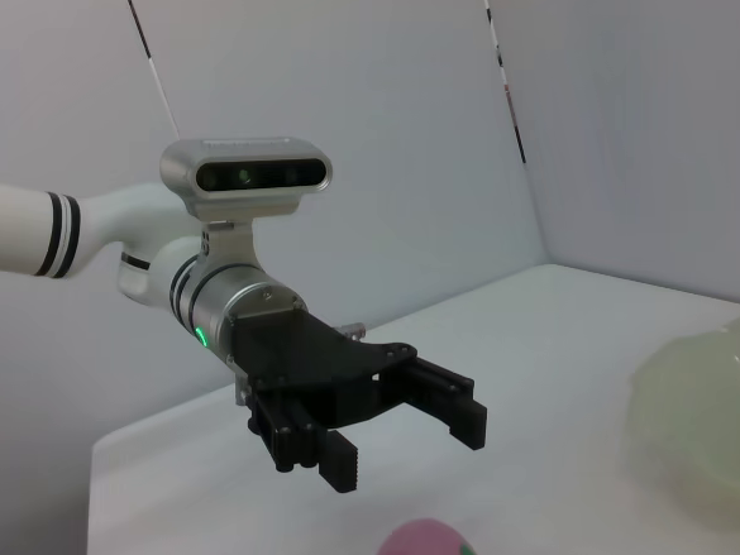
Question: distance from camera to the spot at pixel column 304, row 77, in metres? Answer in JSON.
Answer: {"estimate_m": 0.899}

Question: How far off is the spot at pixel column 515, row 548 from the spot at pixel column 118, row 307, in metres? Answer in JSON.
Answer: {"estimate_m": 0.572}

Question: By how much does the camera's distance to the spot at pixel column 352, row 200 exceed its distance to the spot at pixel column 515, row 548, in metres? Answer in JSON.
Answer: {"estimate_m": 0.490}

Question: Can you estimate how far the spot at pixel column 175, row 68 is from the spot at pixel column 246, row 288, in metres? Answer in JSON.
Answer: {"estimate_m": 0.512}

Question: How distant is the spot at pixel column 304, row 77 from the spot at pixel column 46, row 286, in metres? Answer in JSON.
Answer: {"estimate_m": 0.371}

Question: Camera distance of the spot at pixel column 246, row 288, in metres? Answer in JSON.
Answer: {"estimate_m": 0.427}

Question: How far does the camera sit from the spot at pixel column 46, row 286, in metres? Answer in JSON.
Answer: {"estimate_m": 0.843}

